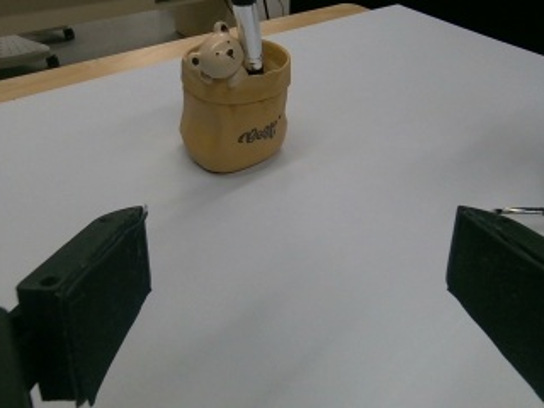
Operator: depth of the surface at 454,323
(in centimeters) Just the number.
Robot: 20.9
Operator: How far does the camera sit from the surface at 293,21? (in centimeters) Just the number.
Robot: 59.8
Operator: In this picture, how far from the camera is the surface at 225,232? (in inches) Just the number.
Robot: 9.7
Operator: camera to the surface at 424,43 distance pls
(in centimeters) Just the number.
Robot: 51.5
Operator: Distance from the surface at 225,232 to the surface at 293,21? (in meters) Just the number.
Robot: 0.478
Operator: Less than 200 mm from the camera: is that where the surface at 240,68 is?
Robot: No
